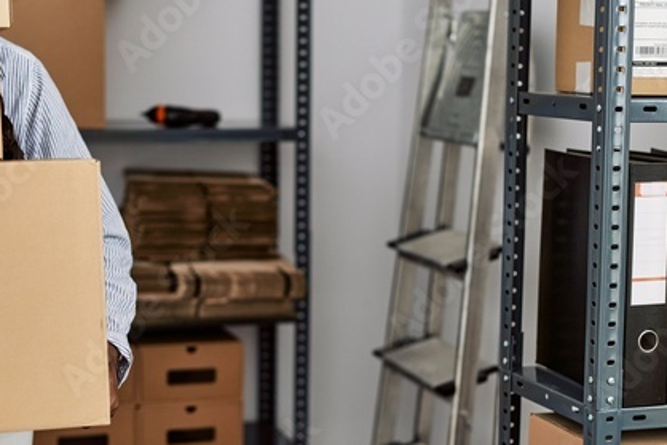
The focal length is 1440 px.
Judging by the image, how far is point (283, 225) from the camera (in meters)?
3.73

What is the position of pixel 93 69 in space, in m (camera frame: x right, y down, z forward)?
(-0.53, -0.34, 3.18)

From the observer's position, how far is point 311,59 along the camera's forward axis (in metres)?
3.62

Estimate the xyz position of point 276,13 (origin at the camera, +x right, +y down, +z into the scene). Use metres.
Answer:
(-0.14, -0.52, 3.62)

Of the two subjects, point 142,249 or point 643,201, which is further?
point 142,249

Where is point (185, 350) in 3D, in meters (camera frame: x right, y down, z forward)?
(-0.35, 0.30, 3.36)

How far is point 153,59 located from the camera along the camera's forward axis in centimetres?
357

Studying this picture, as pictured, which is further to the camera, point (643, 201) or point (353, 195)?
point (353, 195)

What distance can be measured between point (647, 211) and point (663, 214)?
0.09ft

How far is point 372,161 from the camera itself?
3.79m

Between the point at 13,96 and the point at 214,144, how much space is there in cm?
156

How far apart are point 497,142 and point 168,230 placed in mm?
811

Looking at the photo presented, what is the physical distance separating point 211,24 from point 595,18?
5.69 feet

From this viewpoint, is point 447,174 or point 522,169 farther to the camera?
point 447,174

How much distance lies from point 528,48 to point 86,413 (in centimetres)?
94

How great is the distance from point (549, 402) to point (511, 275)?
23 cm

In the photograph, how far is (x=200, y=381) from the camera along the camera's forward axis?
3389 millimetres

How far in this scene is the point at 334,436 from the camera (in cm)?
384

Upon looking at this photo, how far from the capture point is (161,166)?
3.60m

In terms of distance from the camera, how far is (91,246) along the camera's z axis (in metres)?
1.84

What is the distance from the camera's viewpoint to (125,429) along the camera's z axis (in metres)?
3.33
